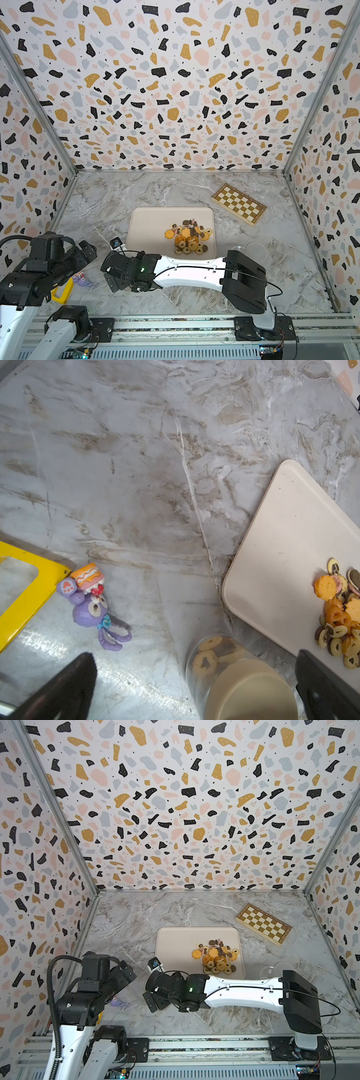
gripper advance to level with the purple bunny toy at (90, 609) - 8.9cm.
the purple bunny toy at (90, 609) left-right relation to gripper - Left.
